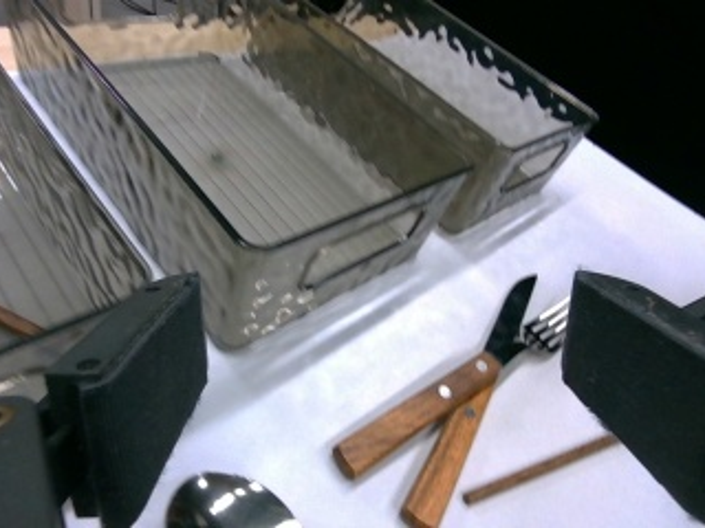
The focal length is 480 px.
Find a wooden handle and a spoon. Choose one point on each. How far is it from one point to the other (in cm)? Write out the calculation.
Wooden handle: pixel (366, 447), depth ≈ 20.7 cm
Spoon: pixel (219, 500), depth ≈ 17.7 cm
Gap in the image plane ≈ 5.7 cm
Depth gap = 20.7 − 17.7 = 3.0 cm
Straight-line distance = √(gap in the image plane² + depth gap²) = √(5.7² + 3.0²) = 6.4 cm
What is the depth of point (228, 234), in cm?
17.6
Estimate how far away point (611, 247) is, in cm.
39.9
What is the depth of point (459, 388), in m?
0.234
